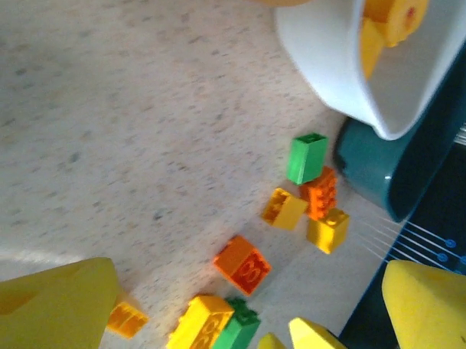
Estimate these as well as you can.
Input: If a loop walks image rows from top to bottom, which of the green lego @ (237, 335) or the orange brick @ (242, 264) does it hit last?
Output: the green lego
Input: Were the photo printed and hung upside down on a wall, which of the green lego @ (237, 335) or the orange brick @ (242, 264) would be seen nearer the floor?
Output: the orange brick
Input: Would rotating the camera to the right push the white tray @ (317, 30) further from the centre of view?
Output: no
